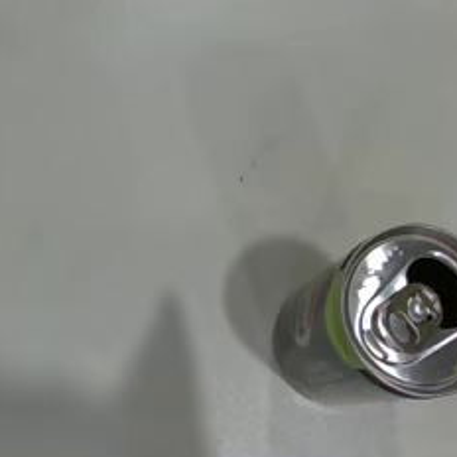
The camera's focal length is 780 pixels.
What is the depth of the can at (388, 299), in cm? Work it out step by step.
Physical size ≈ 4.7 cm
Opposite edges: (387, 231), (390, 389)
Size in the image = sqrt((390 - 387)^2 + (389 - 231)^2) = 158 px
Depth = focal length * physical size / size in the image = 780 * 4.7 / 158 = 23.2 cm
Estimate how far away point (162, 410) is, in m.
0.310
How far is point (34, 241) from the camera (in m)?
0.329
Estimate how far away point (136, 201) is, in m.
0.340
